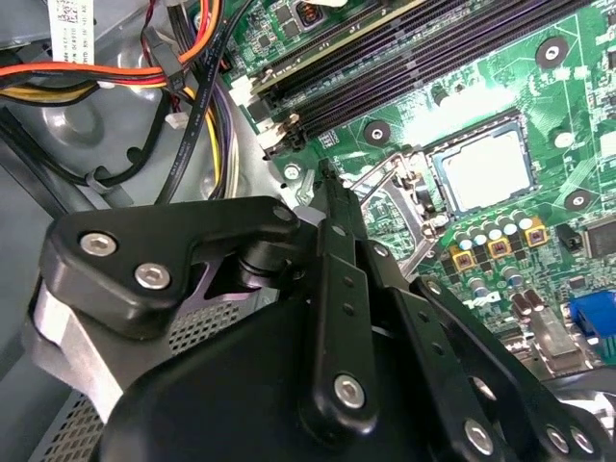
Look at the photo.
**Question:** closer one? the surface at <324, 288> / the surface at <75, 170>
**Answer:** the surface at <324, 288>

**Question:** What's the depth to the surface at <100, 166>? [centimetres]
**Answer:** 20.1 cm

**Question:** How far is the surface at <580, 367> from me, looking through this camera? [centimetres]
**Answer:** 19.7 cm

